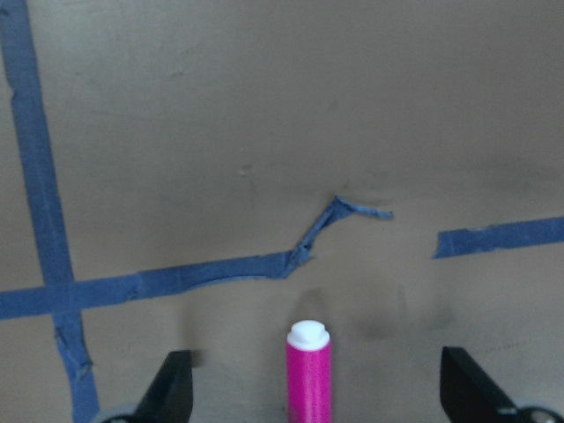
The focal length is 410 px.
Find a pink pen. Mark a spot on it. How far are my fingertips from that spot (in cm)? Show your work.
Where the fingertips would meet: at (314, 362), depth ≈ 16.0 cm
Pink pen: at (308, 374), depth ≈ 14.3 cm
Forward = object depth - fingertip depth = 14.3 - 16.0 = -1.7 cm
Right of the fingertips ≈ -0.3 cm
Down from the fingertips ≈ -0.2 cm
Total distance = √(forward² + right² + down²) = √((-1.7)² + (-0.3)² + (-0.2)²) = 1.7 cm
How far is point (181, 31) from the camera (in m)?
0.134
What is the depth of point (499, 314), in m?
0.160
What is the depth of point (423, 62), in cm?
14.4
